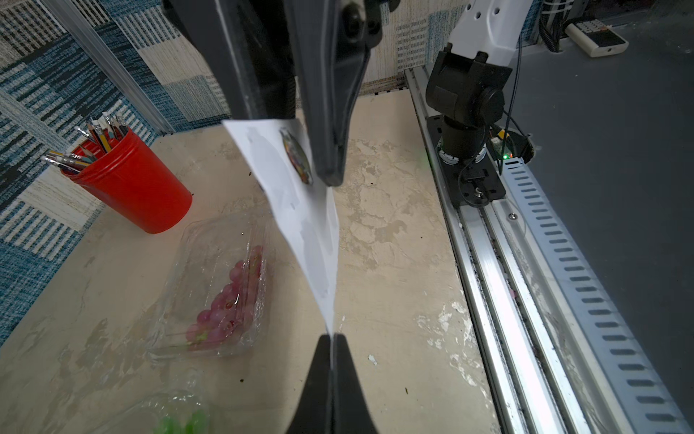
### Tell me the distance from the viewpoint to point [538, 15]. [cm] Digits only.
52.1

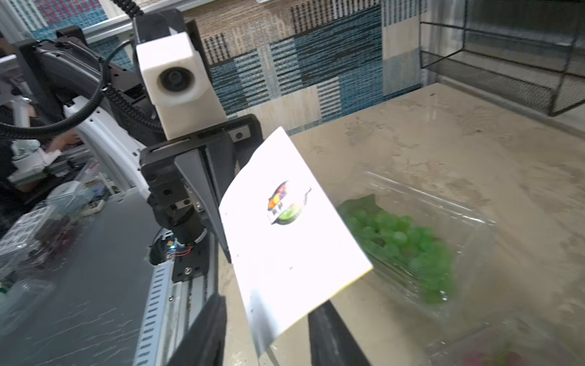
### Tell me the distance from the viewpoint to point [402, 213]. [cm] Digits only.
47.7

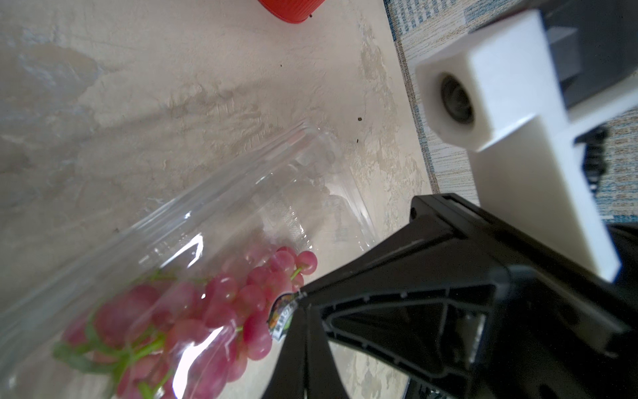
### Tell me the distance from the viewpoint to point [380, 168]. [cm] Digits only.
33.3

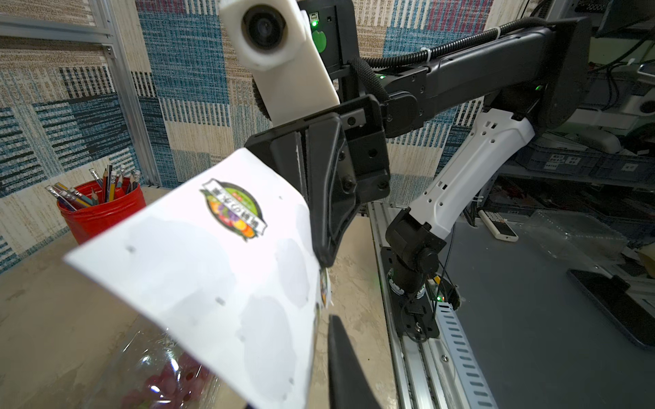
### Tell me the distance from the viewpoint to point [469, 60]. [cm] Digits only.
25.8

